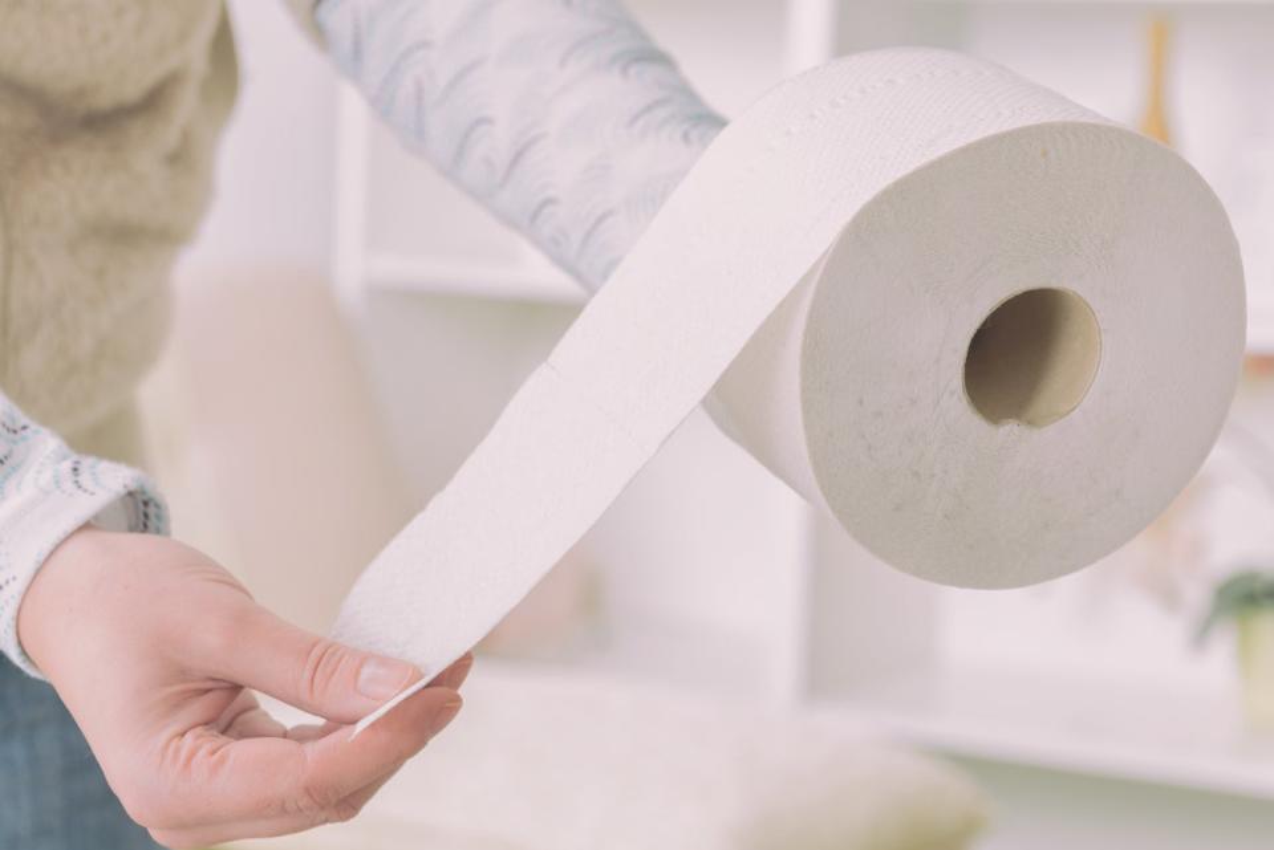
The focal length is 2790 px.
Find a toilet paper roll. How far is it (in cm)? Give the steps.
Pixel: (865, 348)
Edges: (341, 613), (1224, 222)
Span in pixels = √((1224 - 341)² + (613 - 222)²) = 966 px
Actual span ≈ 28.0 cm
Distance from the camera = focal length · actual span / span in pixels = 2790 · 28.0 / 966 = 80.9 cm
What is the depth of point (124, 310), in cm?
100.3
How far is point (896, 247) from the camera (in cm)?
77.5
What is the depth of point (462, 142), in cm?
95.3
